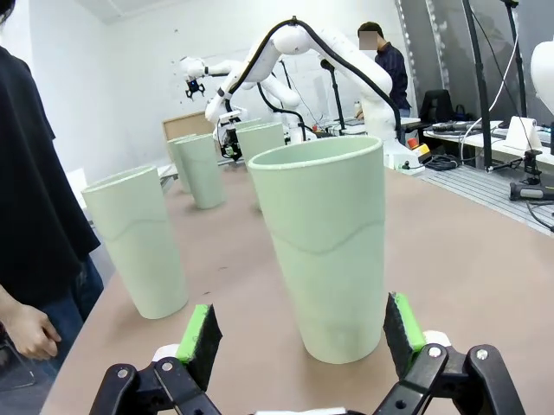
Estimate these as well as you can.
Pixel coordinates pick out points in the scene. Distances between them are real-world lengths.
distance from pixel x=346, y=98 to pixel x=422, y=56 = 1.33m
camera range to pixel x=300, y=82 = 3.41m
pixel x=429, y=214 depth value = 0.44m
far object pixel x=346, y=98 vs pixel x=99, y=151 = pixel x=346, y=98
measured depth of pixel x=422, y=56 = 3.40m
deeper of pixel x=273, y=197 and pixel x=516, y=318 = pixel x=516, y=318
